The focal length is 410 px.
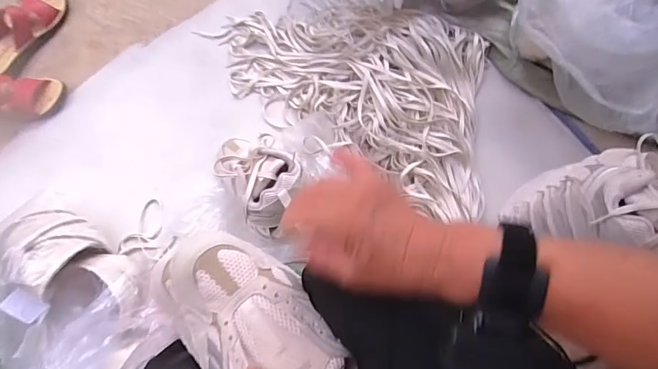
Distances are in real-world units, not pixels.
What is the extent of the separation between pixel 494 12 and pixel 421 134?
0.34m

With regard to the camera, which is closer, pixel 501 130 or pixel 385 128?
pixel 385 128

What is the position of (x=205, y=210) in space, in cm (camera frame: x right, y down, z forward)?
(-21.4, 4.5, 73.6)

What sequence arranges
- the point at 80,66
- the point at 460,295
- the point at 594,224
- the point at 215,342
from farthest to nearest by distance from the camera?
the point at 80,66, the point at 594,224, the point at 215,342, the point at 460,295

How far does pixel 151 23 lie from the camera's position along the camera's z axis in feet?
3.03

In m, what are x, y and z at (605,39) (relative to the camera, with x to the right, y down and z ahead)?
(0.452, -0.237, 0.653)

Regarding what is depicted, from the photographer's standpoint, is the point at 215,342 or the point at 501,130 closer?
the point at 215,342

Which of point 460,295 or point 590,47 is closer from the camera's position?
point 460,295

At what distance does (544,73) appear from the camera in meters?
0.80

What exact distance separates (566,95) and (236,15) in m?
0.69

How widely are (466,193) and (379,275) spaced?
0.52 meters

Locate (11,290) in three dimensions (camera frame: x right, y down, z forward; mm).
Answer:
(-456, 153, 620)

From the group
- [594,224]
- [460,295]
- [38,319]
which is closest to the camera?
[460,295]

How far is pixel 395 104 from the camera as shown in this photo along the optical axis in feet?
2.42

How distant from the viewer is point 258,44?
86.5 centimetres

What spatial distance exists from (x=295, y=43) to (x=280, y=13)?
0.285 ft

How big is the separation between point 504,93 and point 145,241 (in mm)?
751

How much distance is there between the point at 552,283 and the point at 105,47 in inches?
38.34

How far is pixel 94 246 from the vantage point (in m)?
0.72

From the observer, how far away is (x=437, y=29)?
0.77 meters

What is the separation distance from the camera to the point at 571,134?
791 mm

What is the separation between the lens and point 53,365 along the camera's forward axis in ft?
1.91

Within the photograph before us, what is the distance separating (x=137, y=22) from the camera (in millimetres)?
922
